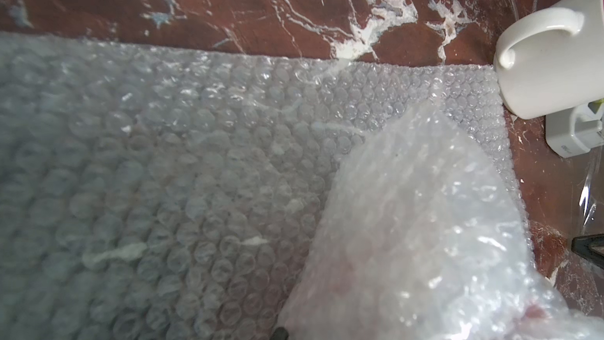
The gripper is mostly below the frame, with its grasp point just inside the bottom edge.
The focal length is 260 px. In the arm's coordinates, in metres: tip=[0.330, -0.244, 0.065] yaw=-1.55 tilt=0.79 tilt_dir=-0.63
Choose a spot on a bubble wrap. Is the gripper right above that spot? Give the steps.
Bubble wrap: at (151, 163)
Where the gripper would land: (290, 303)
Gap right in the picture ≈ -0.064 m
Gap up in the picture ≈ 0.063 m
Picture right, in the arm's axes = (cos(yaw), sin(yaw)) = (cos(-1.55), sin(-1.55)) = (0.021, -1.000)
Picture up, in the arm's axes = (-sin(yaw), cos(yaw)) = (1.000, 0.021)
Move = gap right * picture right + gap up * picture up = -0.064 * (0.021, -1.000) + 0.063 * (1.000, 0.021) = (0.062, 0.065) m
Goal = tip + move = (0.330, -0.244) + (0.062, 0.065) = (0.392, -0.179) m
Length of the move = sqrt(0.062^2 + 0.065^2) = 0.090 m
Lined up (within 0.02 m)? 0.090 >= 0.02, so no
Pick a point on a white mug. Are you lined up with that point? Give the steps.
White mug: at (567, 60)
Where the gripper would land: (290, 303)
Gap right in the picture ≈ 0.201 m
Gap up in the picture ≈ 0.156 m
Picture right, in the arm's axes = (cos(yaw), sin(yaw)) = (cos(-1.55), sin(-1.55)) = (0.021, -1.000)
Picture up, in the arm's axes = (-sin(yaw), cos(yaw)) = (1.000, 0.021)
Move = gap right * picture right + gap up * picture up = 0.201 * (0.021, -1.000) + 0.156 * (1.000, 0.021) = (0.160, -0.198) m
Goal = tip + move = (0.330, -0.244) + (0.160, -0.198) = (0.490, -0.442) m
Length of the move = sqrt(0.160^2 + (-0.198)^2) = 0.255 m
Lined up (within 0.02 m)? 0.255 >= 0.02, so no
